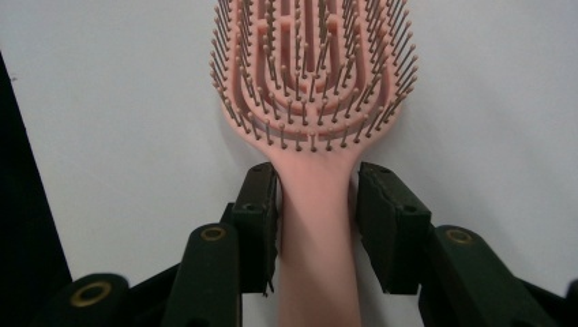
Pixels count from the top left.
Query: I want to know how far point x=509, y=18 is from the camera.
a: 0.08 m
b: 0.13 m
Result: b
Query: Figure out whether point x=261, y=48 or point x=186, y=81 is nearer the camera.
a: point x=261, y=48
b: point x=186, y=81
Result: a
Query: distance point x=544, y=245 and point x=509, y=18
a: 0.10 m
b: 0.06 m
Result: a
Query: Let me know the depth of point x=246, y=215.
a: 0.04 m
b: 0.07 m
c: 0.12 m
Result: b
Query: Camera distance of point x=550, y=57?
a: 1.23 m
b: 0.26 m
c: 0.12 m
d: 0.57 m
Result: c
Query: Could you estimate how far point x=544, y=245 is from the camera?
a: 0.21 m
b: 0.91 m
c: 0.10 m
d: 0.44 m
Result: c
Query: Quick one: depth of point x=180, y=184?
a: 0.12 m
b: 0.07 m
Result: a
